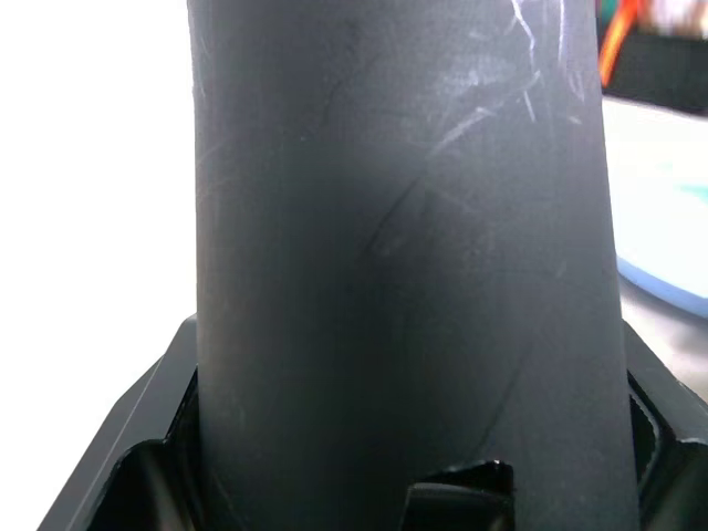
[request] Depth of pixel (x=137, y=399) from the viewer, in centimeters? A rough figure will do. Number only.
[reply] 7
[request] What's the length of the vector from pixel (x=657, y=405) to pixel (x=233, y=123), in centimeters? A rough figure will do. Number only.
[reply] 7
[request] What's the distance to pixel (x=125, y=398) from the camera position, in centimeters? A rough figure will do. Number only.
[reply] 7
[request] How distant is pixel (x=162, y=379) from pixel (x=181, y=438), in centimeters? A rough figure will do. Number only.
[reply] 1
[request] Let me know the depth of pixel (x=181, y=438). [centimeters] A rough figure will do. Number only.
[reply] 6
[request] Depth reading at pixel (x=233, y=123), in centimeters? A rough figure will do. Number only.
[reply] 6
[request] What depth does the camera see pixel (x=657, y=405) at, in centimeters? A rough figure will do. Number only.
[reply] 6
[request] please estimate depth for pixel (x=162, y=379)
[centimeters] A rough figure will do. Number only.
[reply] 7
